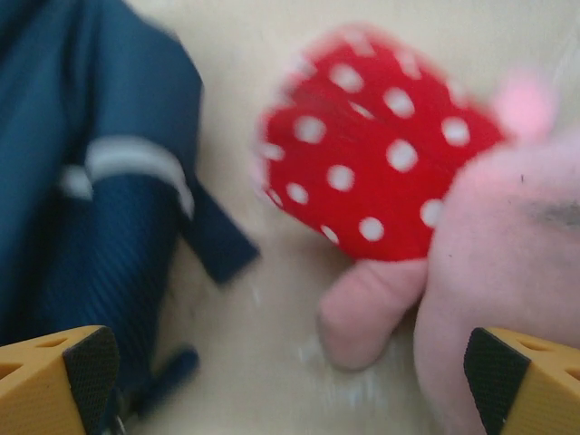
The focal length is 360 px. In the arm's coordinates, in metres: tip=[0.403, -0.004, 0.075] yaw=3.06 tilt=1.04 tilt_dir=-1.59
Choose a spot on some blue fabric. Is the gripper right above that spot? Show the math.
Blue fabric: pixel (89, 74)
Where the gripper would land: (308, 377)
Error right in the image ~ -0.093 m
Error up in the image ~ 0.122 m
Image right, in the arm's axes = (cos(yaw), sin(yaw)) = (cos(3.06), sin(3.06)) = (-0.997, 0.082)
Image up, in the arm's axes = (-sin(yaw), cos(yaw)) = (-0.082, -0.997)
Move = error right * image right + error up * image up = -0.093 * (-0.997, 0.082) + 0.122 * (-0.082, -0.997) = (0.083, -0.129) m
Target = tip + move = (0.403, -0.004) + (0.083, -0.129) = (0.486, -0.133) m
Distance to move = sqrt(0.083**2 + (-0.129)**2) = 0.153 m
Lined up (within 0.02 m)? 0.153 >= 0.02, so no
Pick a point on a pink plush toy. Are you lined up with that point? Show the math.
Pink plush toy: pixel (379, 154)
Where the gripper would land: (308, 377)
Error right in the image ~ 0.030 m
Error up in the image ~ 0.060 m
Image right, in the arm's axes = (cos(yaw), sin(yaw)) = (cos(3.06), sin(3.06)) = (-0.997, 0.082)
Image up, in the arm's axes = (-sin(yaw), cos(yaw)) = (-0.082, -0.997)
Move = error right * image right + error up * image up = 0.030 * (-0.997, 0.082) + 0.060 * (-0.082, -0.997) = (-0.035, -0.057) m
Target = tip + move = (0.403, -0.004) + (-0.035, -0.057) = (0.368, -0.061) m
Distance to move = sqrt((-0.035)**2 + (-0.057)**2) = 0.067 m
Lined up (within 0.02 m)? 0.067 >= 0.02, so no
